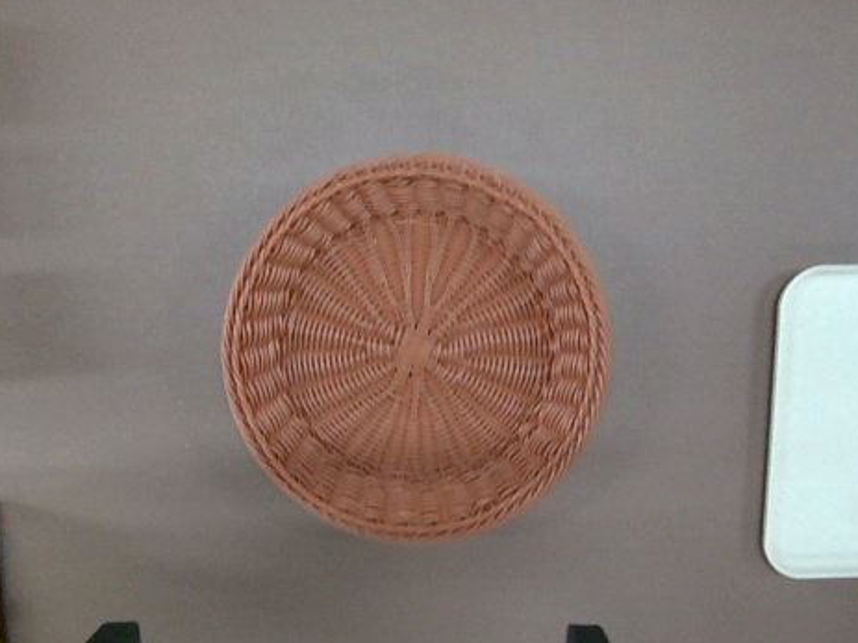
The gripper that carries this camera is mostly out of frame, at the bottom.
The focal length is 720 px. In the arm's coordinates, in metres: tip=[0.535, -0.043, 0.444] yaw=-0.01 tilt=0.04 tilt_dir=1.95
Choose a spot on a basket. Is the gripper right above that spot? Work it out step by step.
Basket: at (417, 347)
Spot straight below the gripper: (403, 400)
Gap right in the image ≈ 0.013 m
Gap up in the image ≈ 0.043 m
Image right, in the arm's axes = (cos(yaw), sin(yaw)) = (cos(-0.01), sin(-0.01)) = (1.000, -0.010)
Image up, in the arm's axes = (-sin(yaw), cos(yaw)) = (0.010, 1.000)
Move = gap right · image right + gap up · image up = 0.013 · (1.000, -0.010) + 0.043 · (0.010, 1.000) = (0.013, 0.043) m
New position = tip + move = (0.535, -0.043) + (0.013, 0.043) = (0.548, 0.000) m
Distance to move = √(0.013² + 0.043²) = 0.045 m
Lined up (within 0.02 m)? 0.045 ≥ 0.02, so no
